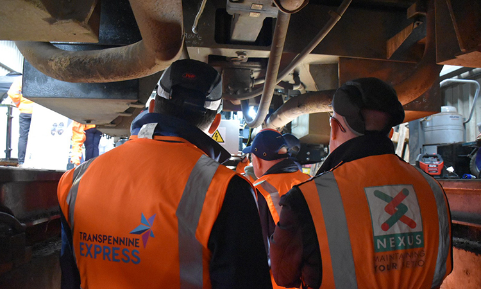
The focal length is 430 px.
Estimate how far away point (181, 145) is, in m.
1.224
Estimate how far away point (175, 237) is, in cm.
113.2
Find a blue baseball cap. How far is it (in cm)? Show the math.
Position in the image: (267, 145)
Edge pixels: (242, 149), (286, 144)
Apparent size = √((286 - 242)² + (149 - 144)²) = 44 px
Actual size ≈ 24.4 cm
Depth = focal length · actual size / apparent size = 430 · 24.4 / 44 = 238.5 cm
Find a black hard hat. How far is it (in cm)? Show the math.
Position in the image: (367, 100)
Edge pixels: (332, 100), (401, 105)
Apparent size = √((401 - 332)² + (105 - 100)²) = 69 px
Actual size ≈ 23.3 cm
Depth = focal length · actual size / apparent size = 430 · 23.3 / 69 = 145.2 cm
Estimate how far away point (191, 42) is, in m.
2.013
